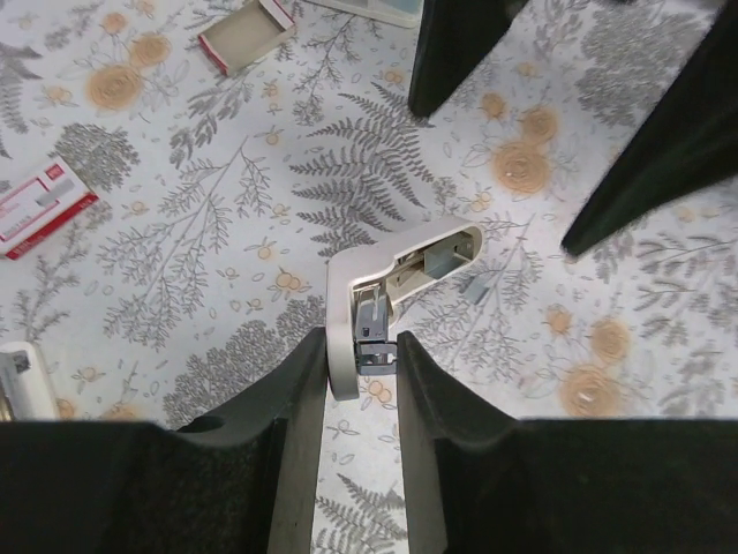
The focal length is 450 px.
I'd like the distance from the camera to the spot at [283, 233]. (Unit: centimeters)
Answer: 32 cm.
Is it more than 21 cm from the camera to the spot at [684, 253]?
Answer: Yes.
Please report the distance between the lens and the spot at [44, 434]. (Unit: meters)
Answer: 0.03 m.
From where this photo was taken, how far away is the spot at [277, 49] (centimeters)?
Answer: 35 cm.
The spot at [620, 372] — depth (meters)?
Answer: 0.31 m.
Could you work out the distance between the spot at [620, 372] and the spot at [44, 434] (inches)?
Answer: 13 in.
